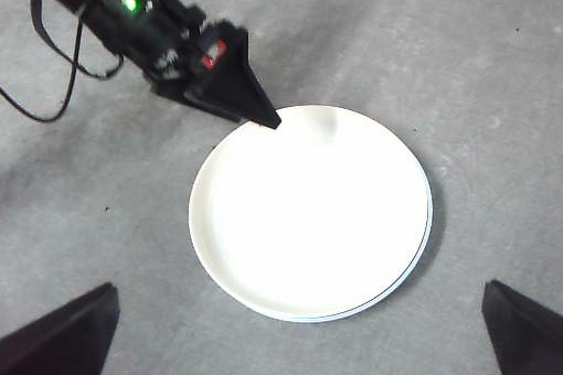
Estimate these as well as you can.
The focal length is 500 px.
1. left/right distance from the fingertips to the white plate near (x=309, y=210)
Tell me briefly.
Looks like 8 mm to the right.
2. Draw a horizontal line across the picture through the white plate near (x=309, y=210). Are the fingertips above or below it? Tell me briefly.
In the picture, the fingertips are below the white plate near (x=309, y=210).
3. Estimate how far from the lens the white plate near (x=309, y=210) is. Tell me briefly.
Roughly 452 mm.
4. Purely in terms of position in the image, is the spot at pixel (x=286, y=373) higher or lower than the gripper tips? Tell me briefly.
The spot at pixel (x=286, y=373) is lower in the image.
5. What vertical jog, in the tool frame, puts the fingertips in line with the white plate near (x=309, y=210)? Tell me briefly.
Move the gripper 119 mm down.
